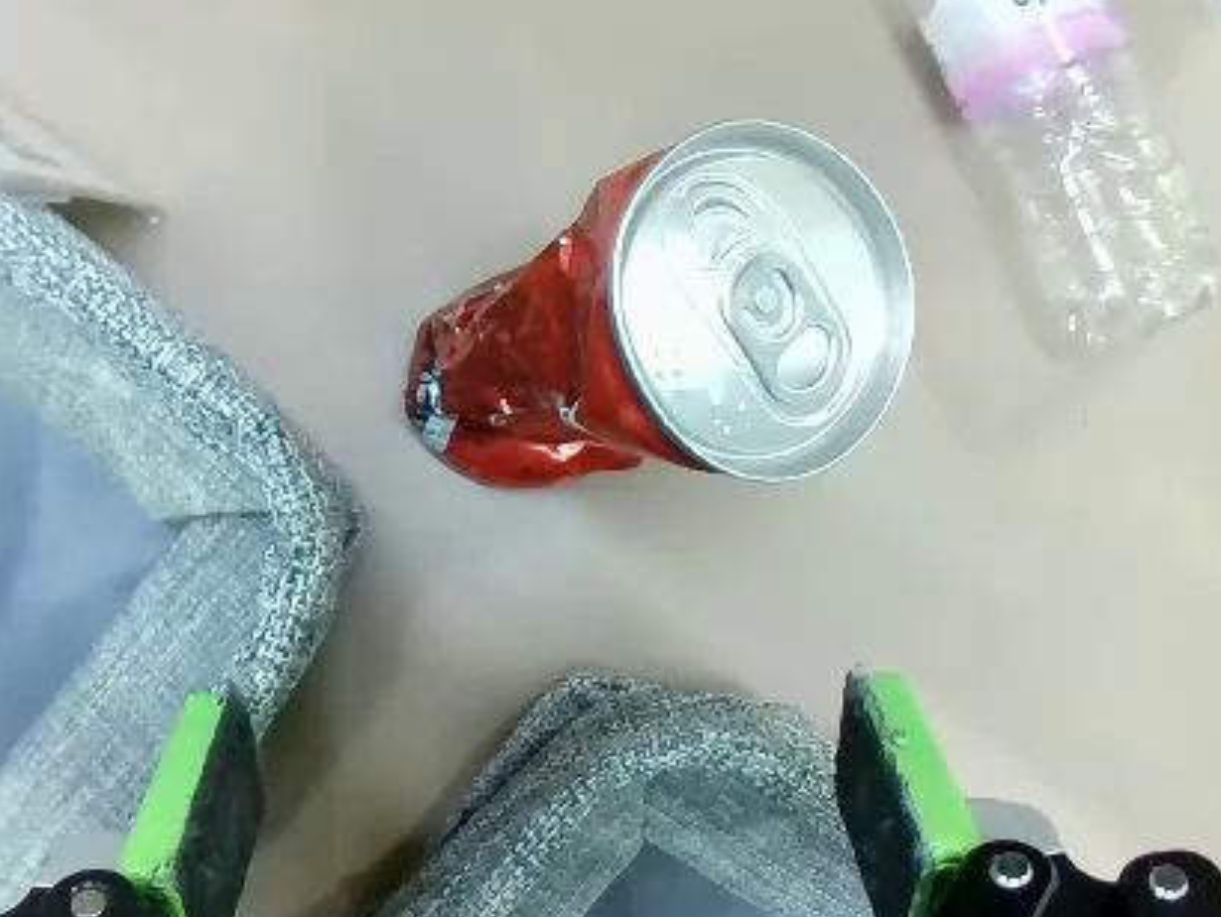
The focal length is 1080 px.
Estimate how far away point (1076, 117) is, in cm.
25.4
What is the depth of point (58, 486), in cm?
23.7
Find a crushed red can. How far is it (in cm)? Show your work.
Pixel: (719, 314)
Edges: (657, 154), (661, 457)
Apparent size = √((661 - 657)² + (457 - 154)²) = 303 px
Real size ≈ 4.3 cm
Distance from the camera = focal length · real size / apparent size = 1080 · 4.3 / 303 = 15.3 cm
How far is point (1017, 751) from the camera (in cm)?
27.1
